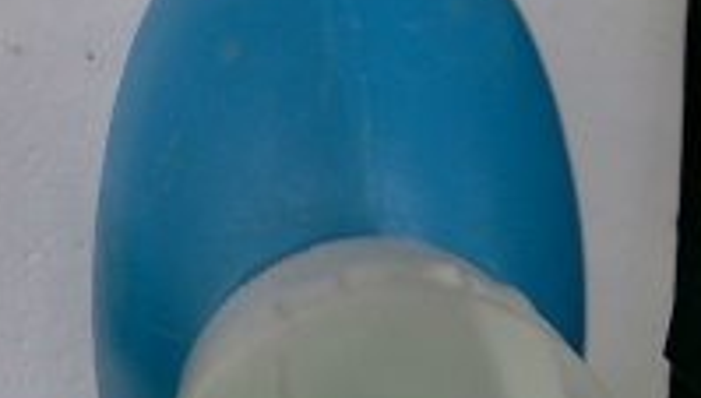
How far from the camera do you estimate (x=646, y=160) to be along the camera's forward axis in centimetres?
25.6

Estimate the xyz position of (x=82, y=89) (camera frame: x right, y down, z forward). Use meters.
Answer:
(-0.081, -0.033, 0.223)

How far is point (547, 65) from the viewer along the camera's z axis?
245 millimetres

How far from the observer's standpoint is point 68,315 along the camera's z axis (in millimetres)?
234

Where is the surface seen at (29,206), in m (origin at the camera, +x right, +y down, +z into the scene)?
(-0.100, 0.002, 0.226)

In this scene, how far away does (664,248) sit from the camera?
261mm

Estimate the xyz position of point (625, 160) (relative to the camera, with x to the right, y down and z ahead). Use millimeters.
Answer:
(84, -12, 254)

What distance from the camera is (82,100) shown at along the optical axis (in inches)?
8.80

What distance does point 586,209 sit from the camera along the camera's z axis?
0.837ft

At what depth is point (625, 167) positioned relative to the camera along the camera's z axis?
0.836 ft

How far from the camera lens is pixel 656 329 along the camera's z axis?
266 mm

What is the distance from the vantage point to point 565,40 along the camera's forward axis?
0.803ft
